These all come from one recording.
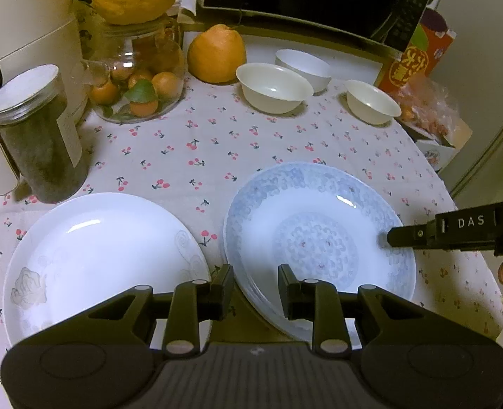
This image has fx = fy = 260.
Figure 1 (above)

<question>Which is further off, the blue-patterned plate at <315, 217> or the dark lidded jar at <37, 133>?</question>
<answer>I think the blue-patterned plate.</answer>
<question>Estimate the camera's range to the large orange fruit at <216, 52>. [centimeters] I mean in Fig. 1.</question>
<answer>Around 33.3 centimetres.</answer>
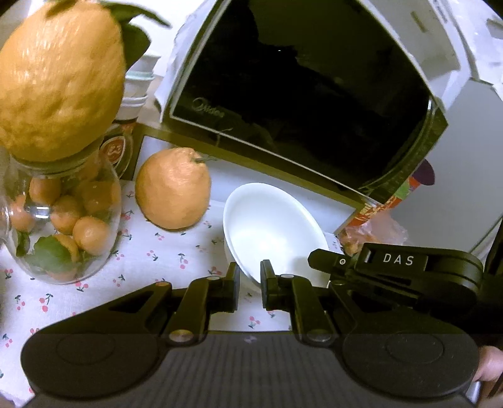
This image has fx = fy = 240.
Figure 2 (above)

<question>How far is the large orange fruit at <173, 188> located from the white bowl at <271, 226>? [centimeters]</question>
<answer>Just about 10.7 centimetres.</answer>
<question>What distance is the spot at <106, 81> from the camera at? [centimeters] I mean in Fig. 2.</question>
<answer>Close to 8.7 centimetres.</answer>
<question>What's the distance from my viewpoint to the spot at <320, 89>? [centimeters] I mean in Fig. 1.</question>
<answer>Roughly 41.5 centimetres from the viewpoint.</answer>
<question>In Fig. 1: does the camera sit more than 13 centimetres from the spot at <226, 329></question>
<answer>Yes.</answer>
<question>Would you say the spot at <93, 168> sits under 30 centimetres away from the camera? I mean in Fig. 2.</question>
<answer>Yes.</answer>
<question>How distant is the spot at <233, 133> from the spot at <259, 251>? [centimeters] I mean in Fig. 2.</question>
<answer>About 14.1 centimetres apart.</answer>
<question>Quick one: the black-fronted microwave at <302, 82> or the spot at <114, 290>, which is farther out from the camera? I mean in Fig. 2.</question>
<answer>That would be the black-fronted microwave at <302, 82>.</answer>
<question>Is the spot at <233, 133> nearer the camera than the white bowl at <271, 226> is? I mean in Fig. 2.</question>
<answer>No.</answer>
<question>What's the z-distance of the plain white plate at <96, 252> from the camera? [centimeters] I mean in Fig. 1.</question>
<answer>Its depth is about 18.7 centimetres.</answer>
